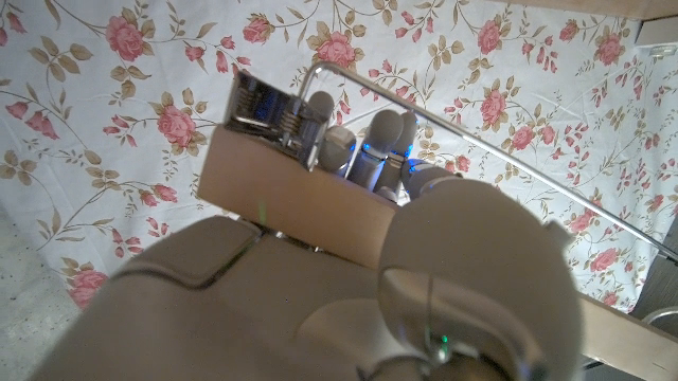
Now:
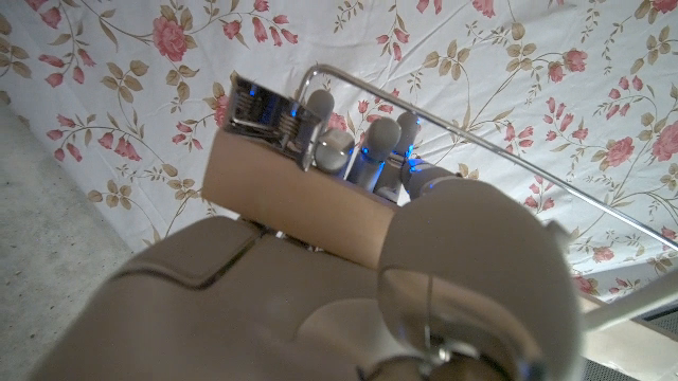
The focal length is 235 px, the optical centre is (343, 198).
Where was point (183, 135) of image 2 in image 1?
[117, 129]
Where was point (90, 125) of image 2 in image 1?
[1, 89]
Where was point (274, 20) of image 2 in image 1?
[238, 59]
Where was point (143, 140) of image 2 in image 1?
[66, 121]
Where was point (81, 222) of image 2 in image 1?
out of view
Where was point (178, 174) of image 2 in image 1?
[101, 163]
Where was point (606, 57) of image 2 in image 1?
[482, 167]
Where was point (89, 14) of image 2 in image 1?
out of view
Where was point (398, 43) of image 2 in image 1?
[341, 112]
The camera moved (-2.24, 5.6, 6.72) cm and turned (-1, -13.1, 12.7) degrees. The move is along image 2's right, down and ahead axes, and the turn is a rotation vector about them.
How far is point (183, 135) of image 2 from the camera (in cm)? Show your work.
Same point in image 1: (117, 129)
Lens distortion: small
Without the rotation = (117, 129) rotated by (1, 13.1, -12.7) degrees = (194, 174)
Parallax in y = 174 - 135 = 39 px
Pixels from centre = 174 - 198 = -24 px
Depth = (focal length * move down - pixels from centre * move ahead) / parallax = (235 * 5.6 - (-24) * 6.72) / 39 = (1316 - (-161.28)) / 39 = 1477.28 / 39 = 37.9 cm
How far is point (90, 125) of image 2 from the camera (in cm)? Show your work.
Same point in image 1: (1, 89)
Lens distortion: small, but non-square pixels can throw off triangulation
Estimated depth ~ 36.3 cm
